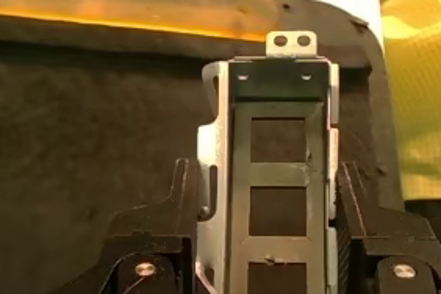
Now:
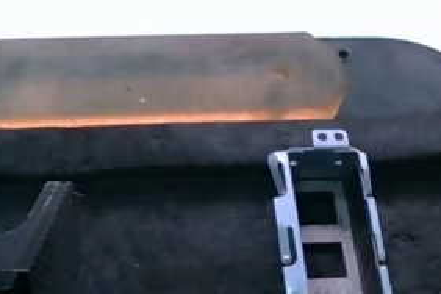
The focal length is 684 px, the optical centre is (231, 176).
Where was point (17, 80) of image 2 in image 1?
out of view
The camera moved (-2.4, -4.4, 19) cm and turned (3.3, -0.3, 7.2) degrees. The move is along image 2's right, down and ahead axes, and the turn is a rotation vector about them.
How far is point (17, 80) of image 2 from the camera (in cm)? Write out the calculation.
In image 1: out of view, so can't triangulate
Estimated depth ≈ 27.8 cm
